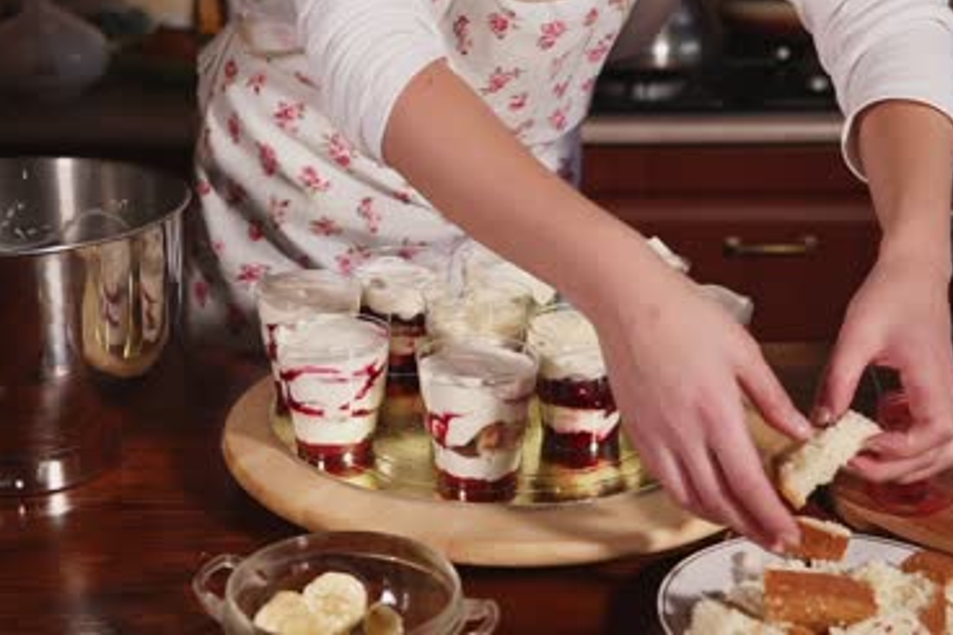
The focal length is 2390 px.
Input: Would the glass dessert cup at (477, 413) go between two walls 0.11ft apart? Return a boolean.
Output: false
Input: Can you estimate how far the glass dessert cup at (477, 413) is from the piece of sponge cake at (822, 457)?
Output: ~0.7ft
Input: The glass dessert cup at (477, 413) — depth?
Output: ~4.7ft
